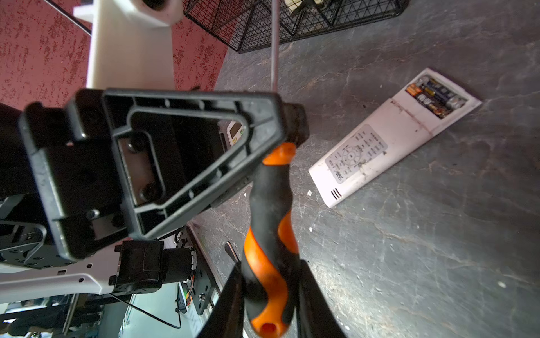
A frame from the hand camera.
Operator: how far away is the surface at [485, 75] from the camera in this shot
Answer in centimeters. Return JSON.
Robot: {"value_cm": 15.9}
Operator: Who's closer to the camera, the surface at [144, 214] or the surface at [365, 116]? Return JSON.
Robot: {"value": "surface at [144, 214]"}
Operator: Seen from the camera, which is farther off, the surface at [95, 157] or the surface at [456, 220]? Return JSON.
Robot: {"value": "surface at [456, 220]"}
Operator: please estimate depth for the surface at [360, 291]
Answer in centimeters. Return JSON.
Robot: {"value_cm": 19.0}
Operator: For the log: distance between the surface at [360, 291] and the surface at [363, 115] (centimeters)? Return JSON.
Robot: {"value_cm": 18.0}
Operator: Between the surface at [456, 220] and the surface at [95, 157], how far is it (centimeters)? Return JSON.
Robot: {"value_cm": 24.4}
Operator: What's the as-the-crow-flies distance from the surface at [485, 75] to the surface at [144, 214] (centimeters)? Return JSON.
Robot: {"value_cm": 26.6}
